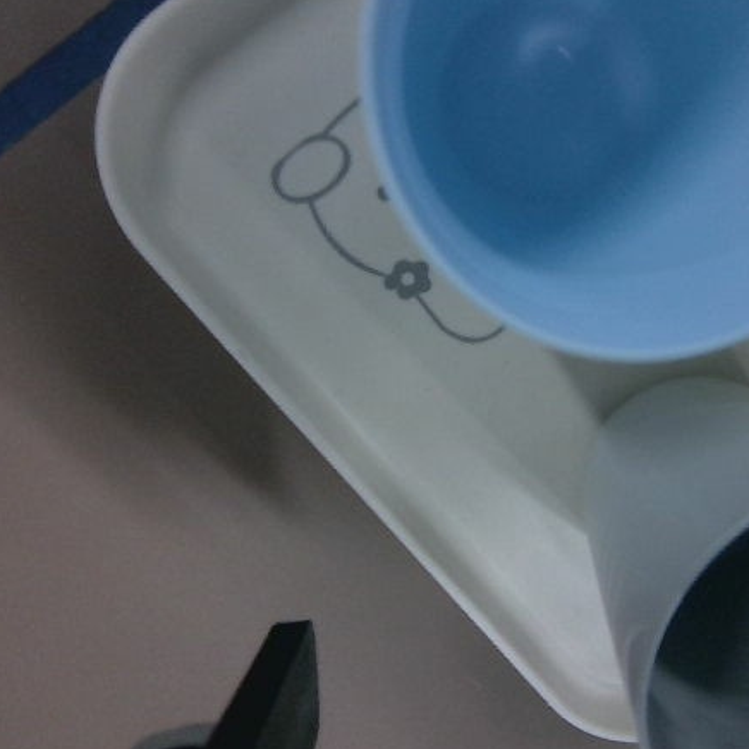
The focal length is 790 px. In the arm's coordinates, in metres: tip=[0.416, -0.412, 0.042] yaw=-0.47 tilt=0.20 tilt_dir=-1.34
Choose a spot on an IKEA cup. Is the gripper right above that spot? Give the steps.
IKEA cup: pixel (581, 157)
Where the gripper would land: (520, 538)
Gap right in the image: about 0.012 m
Gap up in the image: about 0.094 m
Image right, in the arm's axes = (cos(yaw), sin(yaw)) = (cos(-0.47), sin(-0.47)) = (0.892, -0.453)
Image up, in the arm's axes = (-sin(yaw), cos(yaw)) = (0.453, 0.892)
Move = gap right * image right + gap up * image up = 0.012 * (0.892, -0.453) + 0.094 * (0.453, 0.892) = (0.053, 0.078) m
Goal = tip + move = (0.416, -0.412) + (0.053, 0.078) = (0.469, -0.334) m
Length of the move = sqrt(0.053^2 + 0.078^2) = 0.094 m
Lined up (within 0.02 m)? 0.094 >= 0.02, so no
